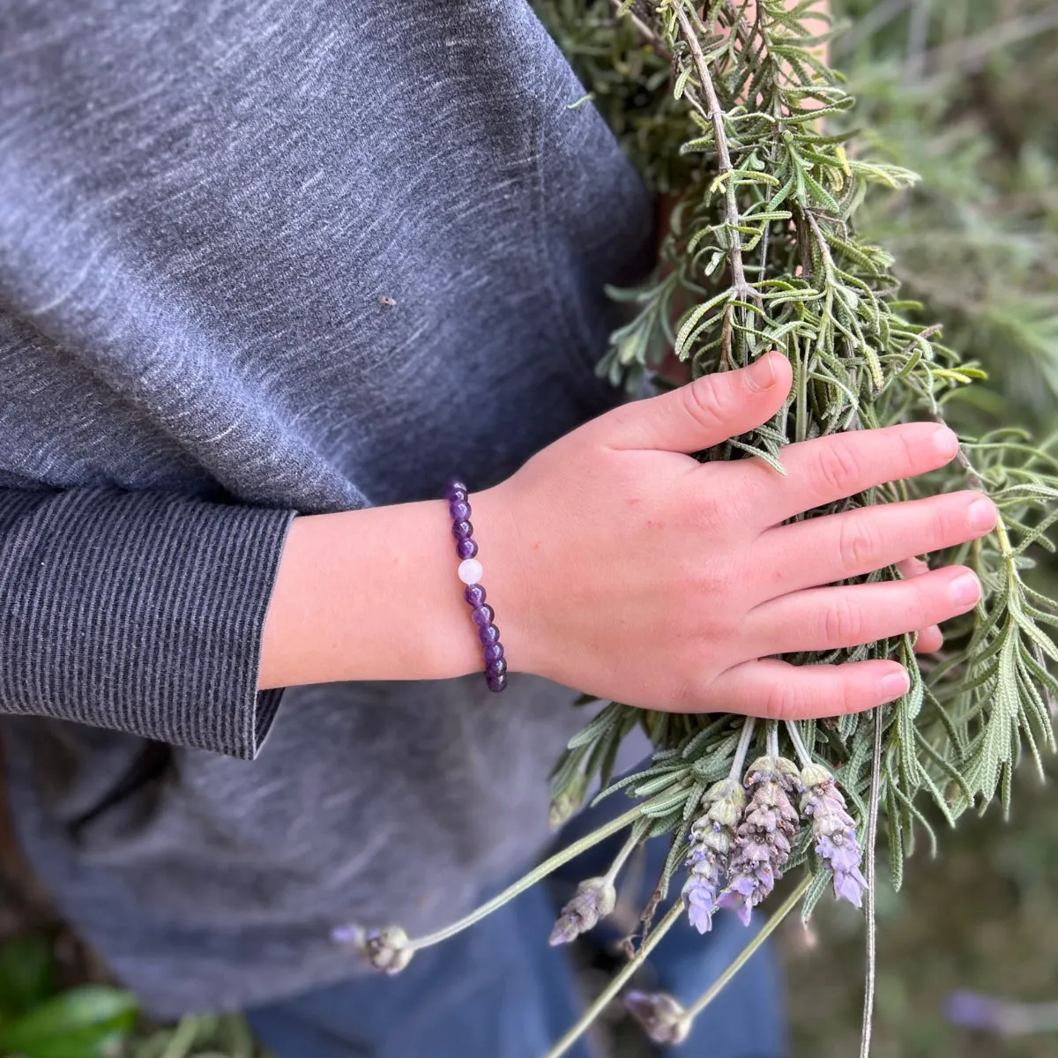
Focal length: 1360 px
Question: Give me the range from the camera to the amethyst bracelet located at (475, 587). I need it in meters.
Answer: 0.350 m or so.

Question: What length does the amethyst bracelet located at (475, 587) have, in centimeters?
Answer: Maybe 5.5 cm.

